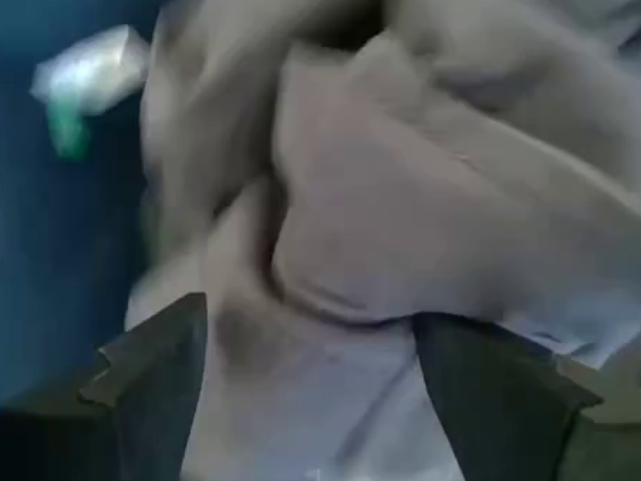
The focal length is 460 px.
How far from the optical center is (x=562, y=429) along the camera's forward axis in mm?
65

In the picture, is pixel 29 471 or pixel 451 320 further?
pixel 451 320

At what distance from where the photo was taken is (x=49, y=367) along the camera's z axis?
19.4 cm

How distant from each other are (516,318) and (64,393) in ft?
0.267

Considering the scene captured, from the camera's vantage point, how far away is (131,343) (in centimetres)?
7.3

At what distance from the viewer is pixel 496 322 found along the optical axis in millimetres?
96

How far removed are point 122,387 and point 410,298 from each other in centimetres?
5.7

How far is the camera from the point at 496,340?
0.265 feet

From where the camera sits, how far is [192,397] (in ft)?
0.294

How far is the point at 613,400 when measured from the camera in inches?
2.48

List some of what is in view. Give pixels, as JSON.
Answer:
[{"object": "grey cloth", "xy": [432, 222]}]

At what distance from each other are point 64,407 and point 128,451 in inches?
0.44

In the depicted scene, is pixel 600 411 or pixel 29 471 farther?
pixel 600 411

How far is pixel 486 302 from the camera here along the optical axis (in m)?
0.095

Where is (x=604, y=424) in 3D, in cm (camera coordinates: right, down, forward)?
(3.3, 2.2, 5.8)

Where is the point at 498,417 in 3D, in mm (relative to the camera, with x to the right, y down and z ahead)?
(29, 29, 80)

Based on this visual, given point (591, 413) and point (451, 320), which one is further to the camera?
point (451, 320)
